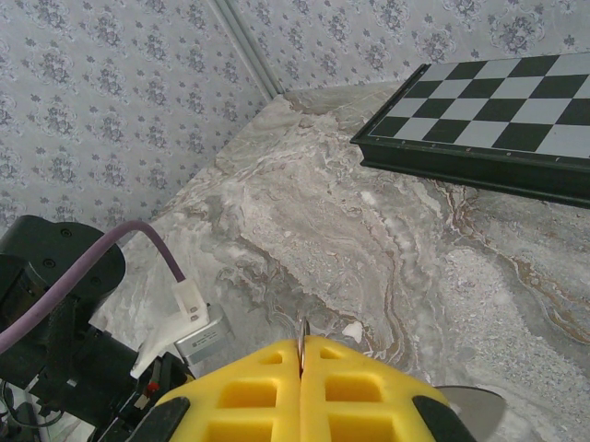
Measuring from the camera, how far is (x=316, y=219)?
1.534 ft

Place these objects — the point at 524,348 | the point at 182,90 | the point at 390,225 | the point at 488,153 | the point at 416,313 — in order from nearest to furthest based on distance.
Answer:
the point at 524,348, the point at 416,313, the point at 488,153, the point at 390,225, the point at 182,90

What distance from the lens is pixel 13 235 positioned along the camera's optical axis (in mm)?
205

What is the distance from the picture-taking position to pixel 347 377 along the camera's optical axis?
0.236 feet

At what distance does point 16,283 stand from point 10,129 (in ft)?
1.74

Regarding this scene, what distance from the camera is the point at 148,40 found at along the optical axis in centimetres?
69.8

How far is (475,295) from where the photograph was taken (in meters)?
0.30

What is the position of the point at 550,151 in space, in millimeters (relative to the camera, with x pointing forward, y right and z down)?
(314, 224, -62)

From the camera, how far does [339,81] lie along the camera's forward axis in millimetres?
748

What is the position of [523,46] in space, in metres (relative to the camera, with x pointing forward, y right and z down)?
(0.484, 0.308, -0.238)

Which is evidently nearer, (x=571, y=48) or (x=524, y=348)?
(x=524, y=348)

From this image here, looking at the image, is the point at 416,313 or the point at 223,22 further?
the point at 223,22

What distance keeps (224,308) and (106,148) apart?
44.7cm

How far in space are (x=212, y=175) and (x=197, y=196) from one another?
5.9 centimetres

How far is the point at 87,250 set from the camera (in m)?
0.23

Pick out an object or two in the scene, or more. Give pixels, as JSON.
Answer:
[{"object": "keyring", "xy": [302, 330]}]

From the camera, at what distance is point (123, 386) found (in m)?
0.26

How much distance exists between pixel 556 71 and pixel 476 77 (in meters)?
0.09
